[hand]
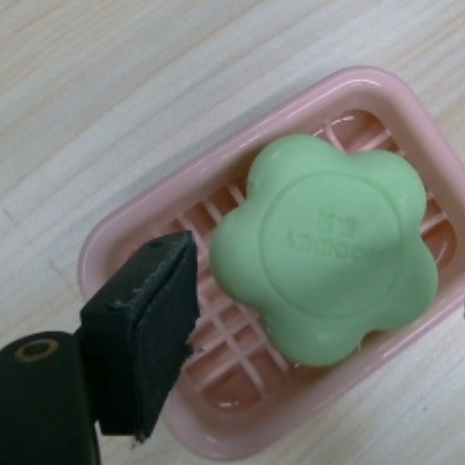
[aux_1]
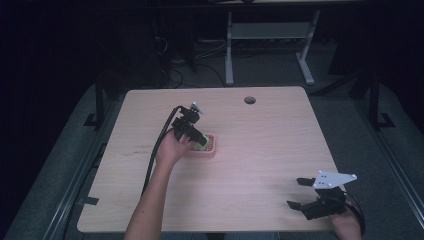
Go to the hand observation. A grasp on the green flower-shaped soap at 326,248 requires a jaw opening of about 6.0 cm.
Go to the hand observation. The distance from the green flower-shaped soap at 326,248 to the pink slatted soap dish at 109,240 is 7.0 cm.
